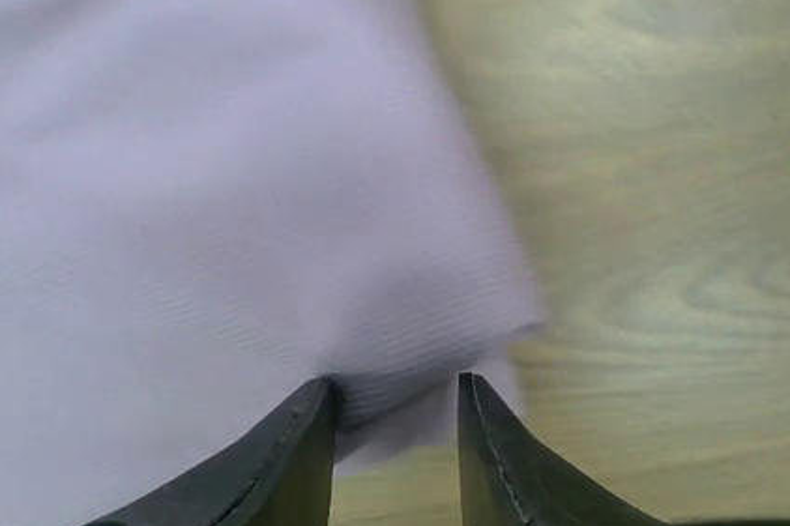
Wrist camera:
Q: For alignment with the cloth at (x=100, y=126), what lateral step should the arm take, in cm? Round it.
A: left by 7 cm
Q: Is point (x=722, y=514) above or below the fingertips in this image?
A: below
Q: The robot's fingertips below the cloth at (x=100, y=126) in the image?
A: yes
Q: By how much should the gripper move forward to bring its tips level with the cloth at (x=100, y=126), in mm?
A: 56 mm
